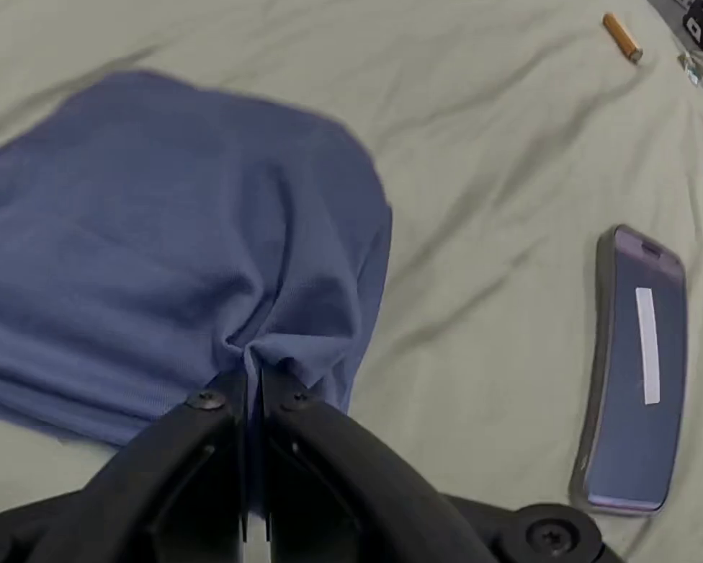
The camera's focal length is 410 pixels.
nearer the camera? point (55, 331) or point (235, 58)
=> Pretty sure it's point (55, 331).
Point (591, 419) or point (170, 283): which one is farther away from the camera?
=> The farther one is point (591, 419).
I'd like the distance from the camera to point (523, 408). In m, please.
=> It's about 0.184 m away.
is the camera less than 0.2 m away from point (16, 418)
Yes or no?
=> Yes.
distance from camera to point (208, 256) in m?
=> Roughly 0.119 m from the viewpoint.
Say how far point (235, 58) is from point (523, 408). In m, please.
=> That's roughly 0.251 m.
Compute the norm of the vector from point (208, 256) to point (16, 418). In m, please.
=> I get 0.097 m.
